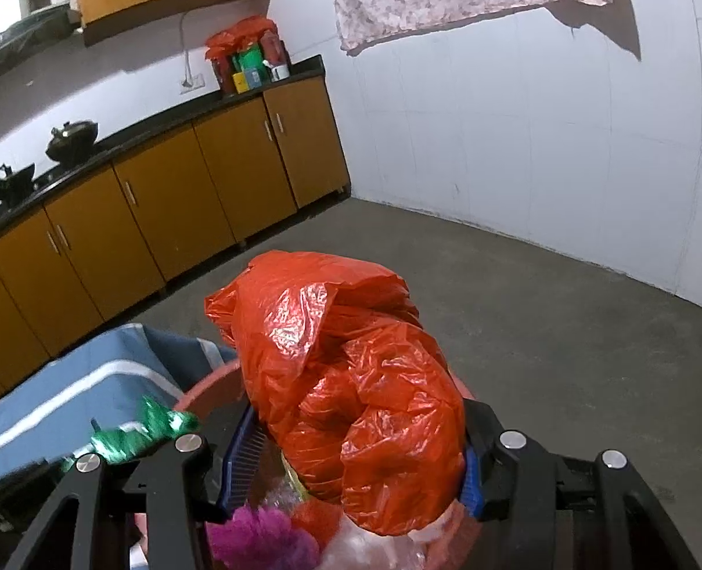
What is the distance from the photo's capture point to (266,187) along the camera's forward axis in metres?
1.765

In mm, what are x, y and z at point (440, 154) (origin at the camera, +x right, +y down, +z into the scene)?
(375, -549, 1402)

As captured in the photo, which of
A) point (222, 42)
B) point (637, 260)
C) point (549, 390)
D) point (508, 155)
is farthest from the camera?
point (222, 42)

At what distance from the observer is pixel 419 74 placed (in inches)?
48.82

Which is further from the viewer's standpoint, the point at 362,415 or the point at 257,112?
the point at 257,112

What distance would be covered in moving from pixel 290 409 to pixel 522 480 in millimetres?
58

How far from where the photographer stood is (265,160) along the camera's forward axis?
1701 mm

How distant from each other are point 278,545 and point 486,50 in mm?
1337

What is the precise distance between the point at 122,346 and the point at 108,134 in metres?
1.854

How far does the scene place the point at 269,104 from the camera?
5.230 feet

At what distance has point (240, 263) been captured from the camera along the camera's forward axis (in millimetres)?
1735

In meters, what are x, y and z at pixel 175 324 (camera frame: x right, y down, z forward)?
(-0.758, 0.170, 1.414)

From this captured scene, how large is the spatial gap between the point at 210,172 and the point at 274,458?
1.518 m

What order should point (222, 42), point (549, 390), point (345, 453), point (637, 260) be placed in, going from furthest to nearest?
1. point (222, 42)
2. point (637, 260)
3. point (549, 390)
4. point (345, 453)

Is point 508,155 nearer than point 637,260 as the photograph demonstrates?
No

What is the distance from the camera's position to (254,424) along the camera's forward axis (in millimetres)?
94

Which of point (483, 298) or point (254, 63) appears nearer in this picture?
point (483, 298)

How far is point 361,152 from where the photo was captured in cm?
181.6

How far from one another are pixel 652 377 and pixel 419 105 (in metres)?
1.294

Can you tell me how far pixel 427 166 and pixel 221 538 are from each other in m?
1.545

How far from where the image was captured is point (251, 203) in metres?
1.742

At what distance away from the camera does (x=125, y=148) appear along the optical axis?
4.153ft

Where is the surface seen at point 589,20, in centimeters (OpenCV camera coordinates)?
(66.5, -73.9, 61.9)
